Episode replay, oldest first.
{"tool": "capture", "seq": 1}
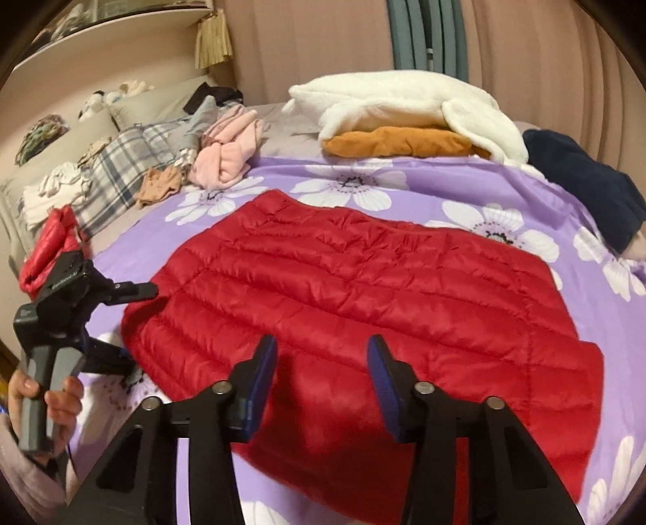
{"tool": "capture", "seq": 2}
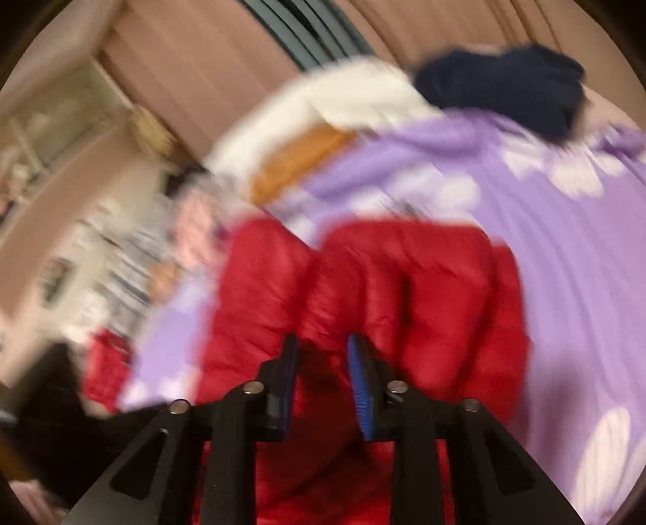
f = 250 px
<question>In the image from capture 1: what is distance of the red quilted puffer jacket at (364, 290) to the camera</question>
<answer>~17.0 centimetres.</answer>
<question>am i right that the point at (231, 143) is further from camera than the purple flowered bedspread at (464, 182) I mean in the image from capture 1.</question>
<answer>Yes.</answer>
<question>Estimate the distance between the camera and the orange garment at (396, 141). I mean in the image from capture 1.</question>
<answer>~41.2 centimetres.</answer>
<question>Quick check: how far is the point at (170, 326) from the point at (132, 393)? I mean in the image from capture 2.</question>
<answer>~25.4 centimetres.</answer>
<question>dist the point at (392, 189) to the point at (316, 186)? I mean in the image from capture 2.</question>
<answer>~15.8 centimetres.</answer>
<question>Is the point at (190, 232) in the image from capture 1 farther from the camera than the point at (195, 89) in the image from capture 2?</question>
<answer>No.</answer>
